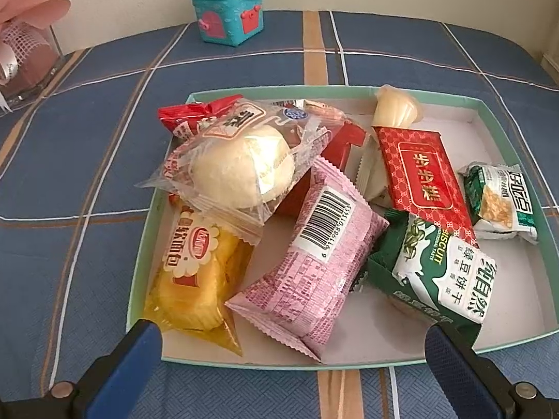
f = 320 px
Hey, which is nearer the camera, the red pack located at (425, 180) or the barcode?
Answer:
the barcode
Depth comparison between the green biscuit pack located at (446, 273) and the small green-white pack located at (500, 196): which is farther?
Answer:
the small green-white pack
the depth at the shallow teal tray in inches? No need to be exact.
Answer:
about 7 inches
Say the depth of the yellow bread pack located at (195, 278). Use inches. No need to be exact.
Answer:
about 6 inches
